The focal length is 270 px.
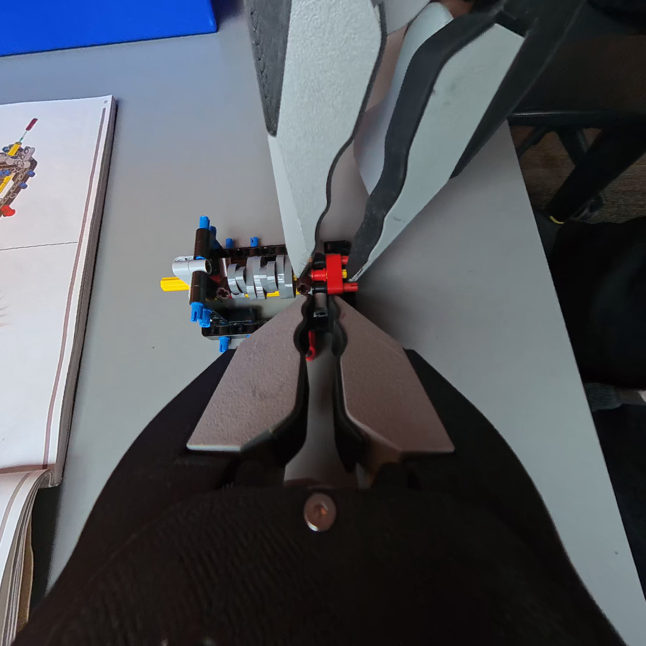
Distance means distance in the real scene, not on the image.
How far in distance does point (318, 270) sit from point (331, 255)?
11 millimetres

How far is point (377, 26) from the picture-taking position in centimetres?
7.1

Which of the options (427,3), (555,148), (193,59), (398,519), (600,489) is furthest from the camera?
(555,148)

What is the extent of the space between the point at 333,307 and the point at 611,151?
399mm

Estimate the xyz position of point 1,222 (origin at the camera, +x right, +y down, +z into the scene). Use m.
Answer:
(-0.211, -0.066, 0.178)

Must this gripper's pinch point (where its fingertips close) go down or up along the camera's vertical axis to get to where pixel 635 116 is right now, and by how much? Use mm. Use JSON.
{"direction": "up", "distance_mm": 160}

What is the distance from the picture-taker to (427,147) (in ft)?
0.317

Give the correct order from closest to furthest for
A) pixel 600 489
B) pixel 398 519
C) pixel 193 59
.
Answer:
pixel 398 519, pixel 600 489, pixel 193 59

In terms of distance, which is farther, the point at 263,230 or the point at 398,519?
the point at 263,230

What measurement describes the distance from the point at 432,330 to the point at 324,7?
14.0 cm

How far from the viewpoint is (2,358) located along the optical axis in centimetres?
15.0

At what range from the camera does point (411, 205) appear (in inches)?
4.42

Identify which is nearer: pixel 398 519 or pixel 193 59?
pixel 398 519

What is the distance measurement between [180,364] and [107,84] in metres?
0.248

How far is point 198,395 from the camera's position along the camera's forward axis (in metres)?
0.078

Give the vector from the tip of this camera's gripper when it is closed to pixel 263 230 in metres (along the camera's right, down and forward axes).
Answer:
(-0.040, -0.047, 0.028)

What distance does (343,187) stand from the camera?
19.0 cm

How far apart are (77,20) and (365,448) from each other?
0.375 meters

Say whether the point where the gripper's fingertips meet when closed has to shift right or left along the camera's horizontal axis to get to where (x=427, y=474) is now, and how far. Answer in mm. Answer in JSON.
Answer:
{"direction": "right", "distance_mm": 23}

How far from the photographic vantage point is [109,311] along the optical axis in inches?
6.51

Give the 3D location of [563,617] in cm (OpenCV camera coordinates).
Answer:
(3.5, 4.3, 3.9)

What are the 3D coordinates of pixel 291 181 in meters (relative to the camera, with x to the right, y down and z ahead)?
(-0.011, -0.051, 0.097)

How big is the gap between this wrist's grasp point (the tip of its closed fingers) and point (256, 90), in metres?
0.192

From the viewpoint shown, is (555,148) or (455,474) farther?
(555,148)

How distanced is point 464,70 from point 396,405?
102mm

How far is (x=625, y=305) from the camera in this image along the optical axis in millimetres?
179

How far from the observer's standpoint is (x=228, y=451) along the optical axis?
2.51 inches
